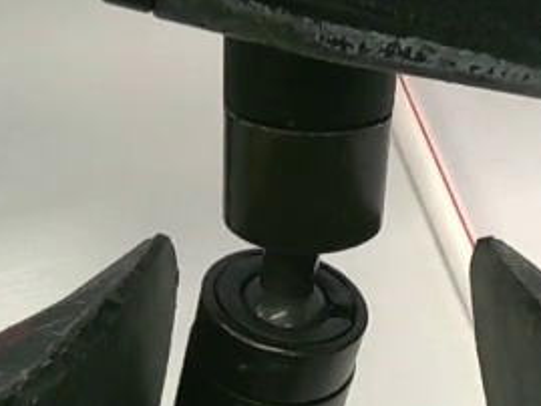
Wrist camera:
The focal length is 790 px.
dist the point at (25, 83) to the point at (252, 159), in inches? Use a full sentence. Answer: The point at (25, 83) and the point at (252, 159) are 16.6 inches apart.
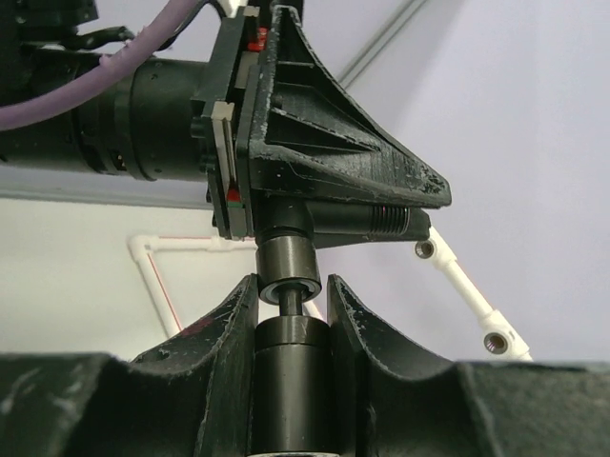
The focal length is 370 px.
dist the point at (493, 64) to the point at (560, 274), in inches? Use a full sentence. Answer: The point at (493, 64) and the point at (560, 274) are 16.0 inches apart.
